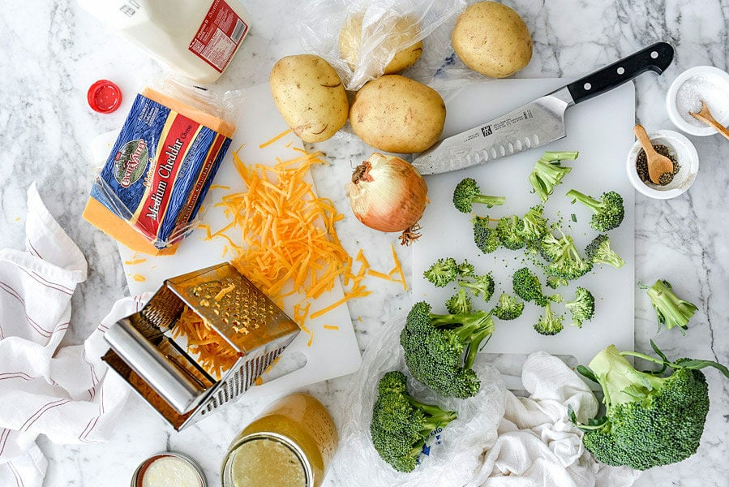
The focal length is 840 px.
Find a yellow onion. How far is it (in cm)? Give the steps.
Pixel: (388, 196)
Opposite edges: (362, 162), (419, 235)
Apparent size = √((419 - 362)² + (235 - 162)²) = 93 px
Actual size ≈ 9.8 cm
Distance from the camera = focal length · actual size / apparent size = 840 · 9.8 / 93 = 88.5 cm
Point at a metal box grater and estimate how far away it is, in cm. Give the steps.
Pixel: (172, 358)
Opposite edges: (123, 377), (276, 306)
Apparent size = √((276 - 123)² + (377 - 306)²) = 169 px
Actual size ≈ 17.0 cm
Distance from the camera = focal length · actual size / apparent size = 840 · 17.0 / 169 = 84.5 cm
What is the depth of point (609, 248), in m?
0.92
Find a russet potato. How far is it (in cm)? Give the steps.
Pixel: (397, 114)
Opposite edges: (349, 109), (444, 121)
Apparent size = √((444 - 349)² + (121 - 109)²) = 96 px
Actual size ≈ 10.2 cm
Distance from the camera = focal length · actual size / apparent size = 840 · 10.2 / 96 = 89.2 cm
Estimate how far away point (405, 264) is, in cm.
96.7
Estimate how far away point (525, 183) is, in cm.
94.6
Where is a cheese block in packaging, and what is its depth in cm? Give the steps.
Pixel: (158, 174)
Opposite edges: (121, 242), (192, 107)
Apparent size = √((192 - 121)² + (242 - 107)²) = 153 px
Actual size ≈ 16.7 cm
Distance from the camera = focal length · actual size / apparent size = 840 · 16.7 / 153 = 91.7 cm
